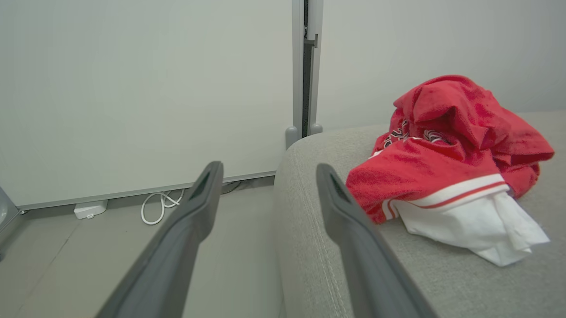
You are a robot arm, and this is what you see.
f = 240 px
Range to the spot at column 81, row 89? Reply in plain English.
From the lens, the spot at column 81, row 89 is about 55.8 centimeters away.
From the viewpoint of this shot, is the spot at column 414, row 225 under 20 centimeters away?
no
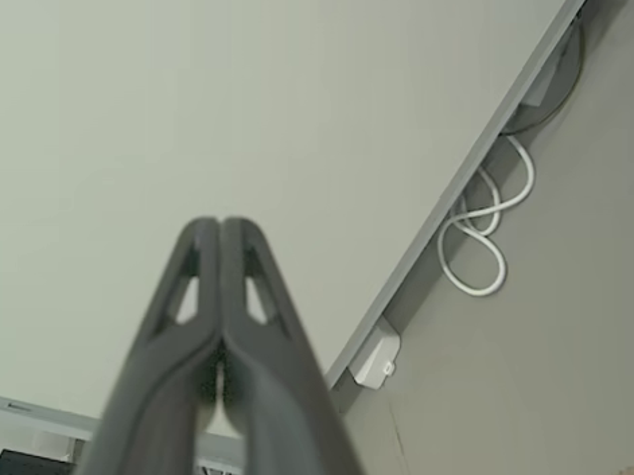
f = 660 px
Range to the spot at column 104, row 357? Reply in plain English.
From the lens, the spot at column 104, row 357 is about 90.4 centimeters away.
From the viewpoint of this shot, is the spot at column 342, row 330 under 70 centimeters away?
no
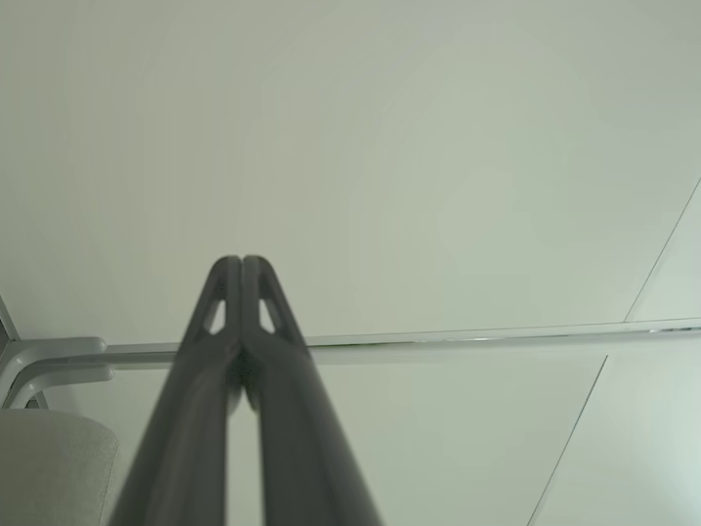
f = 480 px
Range to the spot at column 316, row 228? Reply in plain English.
From the lens, the spot at column 316, row 228 is about 77.3 centimeters away.
From the viewpoint of this shot, is the spot at column 265, row 131 under 33 centimeters away?
no
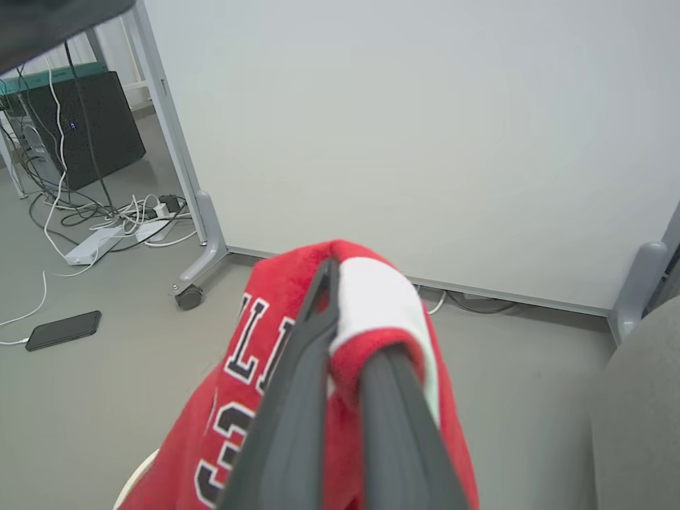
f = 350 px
Range to the spot at column 532, row 358? Reply in plain English.
From the lens, the spot at column 532, row 358 is about 66.6 centimeters away.
From the viewpoint of this shot, is the spot at column 180, row 365 under 100 centimeters away?
yes
